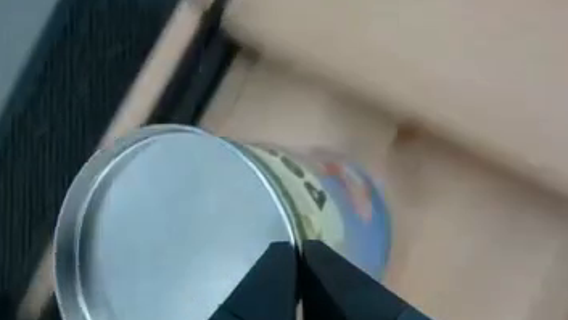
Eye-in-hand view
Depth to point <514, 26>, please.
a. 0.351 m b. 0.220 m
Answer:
b.
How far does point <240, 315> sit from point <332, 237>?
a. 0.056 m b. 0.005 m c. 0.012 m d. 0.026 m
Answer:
a.
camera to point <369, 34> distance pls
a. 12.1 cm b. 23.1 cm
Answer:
b.
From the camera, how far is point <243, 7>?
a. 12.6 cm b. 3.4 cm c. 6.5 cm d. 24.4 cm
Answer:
d.
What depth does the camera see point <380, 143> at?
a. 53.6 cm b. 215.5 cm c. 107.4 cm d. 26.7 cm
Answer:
d.
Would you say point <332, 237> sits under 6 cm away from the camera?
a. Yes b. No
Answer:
b.
